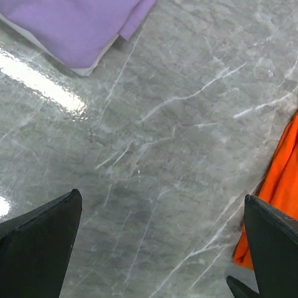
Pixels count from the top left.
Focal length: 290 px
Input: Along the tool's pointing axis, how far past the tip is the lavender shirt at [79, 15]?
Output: 121 mm
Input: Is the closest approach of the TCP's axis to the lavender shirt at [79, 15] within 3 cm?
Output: no
